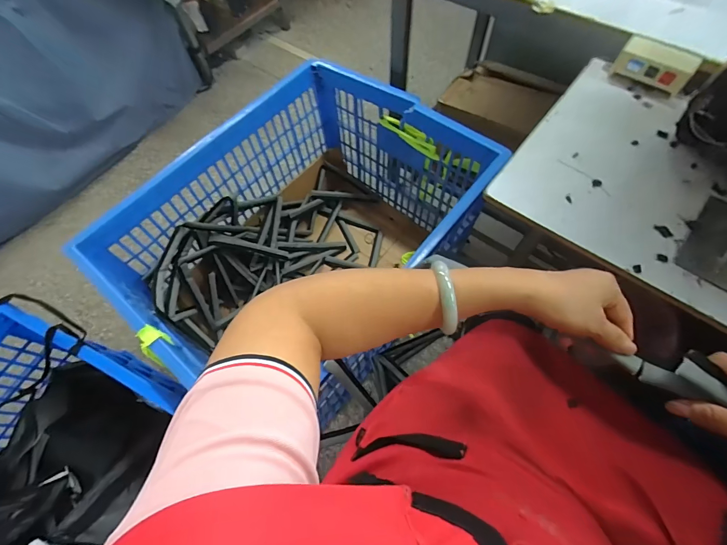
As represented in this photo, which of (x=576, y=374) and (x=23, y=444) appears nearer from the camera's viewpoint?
(x=576, y=374)

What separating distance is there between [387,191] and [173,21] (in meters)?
1.131

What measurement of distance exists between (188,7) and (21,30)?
2.275 feet

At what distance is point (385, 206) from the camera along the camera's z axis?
132.0 centimetres

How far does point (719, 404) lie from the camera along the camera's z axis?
0.312 m

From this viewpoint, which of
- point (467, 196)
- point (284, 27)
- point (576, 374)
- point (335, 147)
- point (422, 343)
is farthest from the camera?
point (284, 27)

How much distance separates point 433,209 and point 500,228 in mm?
223

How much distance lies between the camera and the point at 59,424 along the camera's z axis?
3.095 feet

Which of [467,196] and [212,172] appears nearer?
[467,196]

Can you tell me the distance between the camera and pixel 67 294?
1.244m

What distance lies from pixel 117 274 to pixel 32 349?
28.8cm

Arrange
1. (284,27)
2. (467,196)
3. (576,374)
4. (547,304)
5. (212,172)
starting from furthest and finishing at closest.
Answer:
(284,27) → (212,172) → (467,196) → (576,374) → (547,304)

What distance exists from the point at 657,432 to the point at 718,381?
31.2cm

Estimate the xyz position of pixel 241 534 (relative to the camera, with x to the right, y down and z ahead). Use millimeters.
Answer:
(-55, 118, 159)

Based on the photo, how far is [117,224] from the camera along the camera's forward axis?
808 mm

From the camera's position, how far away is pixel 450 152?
91.5cm

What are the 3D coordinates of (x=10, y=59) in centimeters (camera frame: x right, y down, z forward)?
(-112.6, -68.0, 112.7)

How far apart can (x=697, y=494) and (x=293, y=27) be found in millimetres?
2167

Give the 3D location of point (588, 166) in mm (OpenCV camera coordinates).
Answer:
(337, -158, 528)

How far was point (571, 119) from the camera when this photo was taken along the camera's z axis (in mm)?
563

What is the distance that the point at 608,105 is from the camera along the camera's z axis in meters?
0.577

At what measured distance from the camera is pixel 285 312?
0.276 metres

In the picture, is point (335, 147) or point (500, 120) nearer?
point (500, 120)
